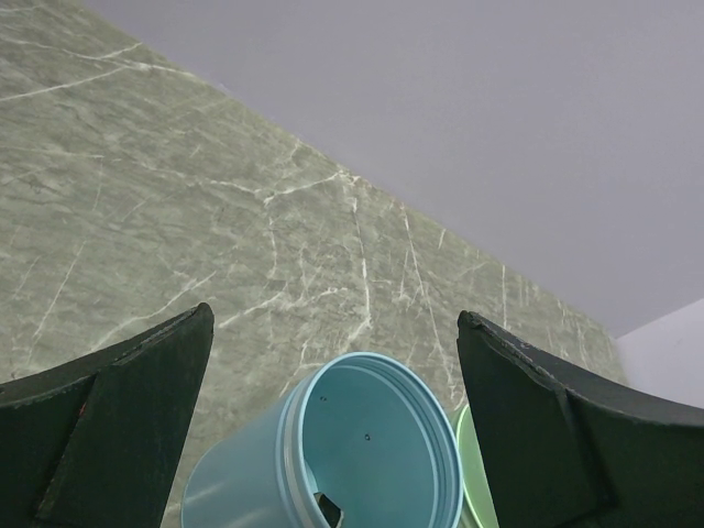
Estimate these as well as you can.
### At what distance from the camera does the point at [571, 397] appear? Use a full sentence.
Measured from the camera, the point at [571, 397] is 7.4cm away.

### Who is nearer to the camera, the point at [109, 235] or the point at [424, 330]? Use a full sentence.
Looking at the point at [109, 235] and the point at [424, 330], the camera sits closer to the point at [109, 235].

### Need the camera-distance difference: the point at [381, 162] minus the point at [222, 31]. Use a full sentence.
The difference in camera distance, the point at [381, 162] minus the point at [222, 31], is 12.6cm.

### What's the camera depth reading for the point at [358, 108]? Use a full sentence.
The point at [358, 108] sits 59.0cm from the camera.

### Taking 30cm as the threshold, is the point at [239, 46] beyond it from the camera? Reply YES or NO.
YES

